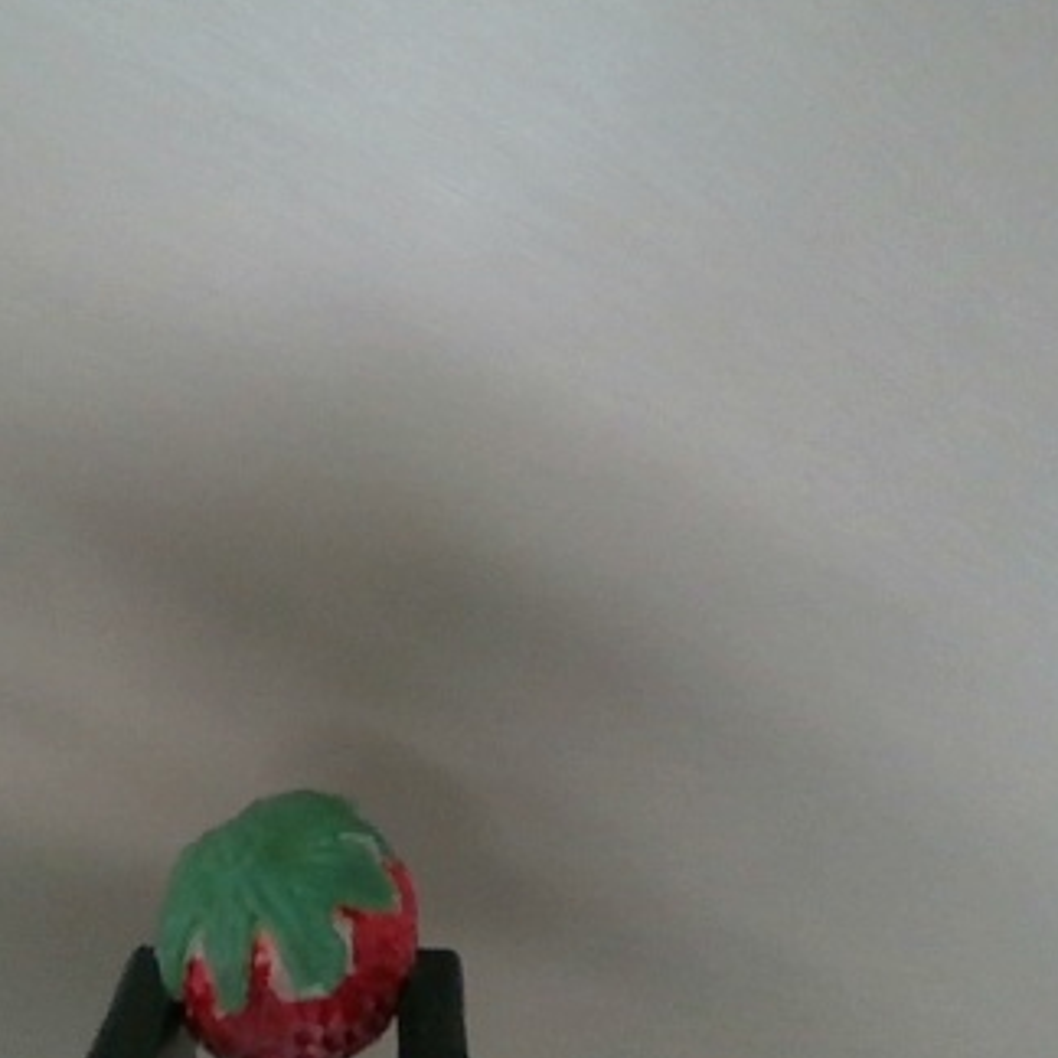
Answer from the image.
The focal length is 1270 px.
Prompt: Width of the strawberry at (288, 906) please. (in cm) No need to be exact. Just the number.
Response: 3

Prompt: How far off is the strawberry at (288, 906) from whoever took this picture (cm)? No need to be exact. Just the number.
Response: 15

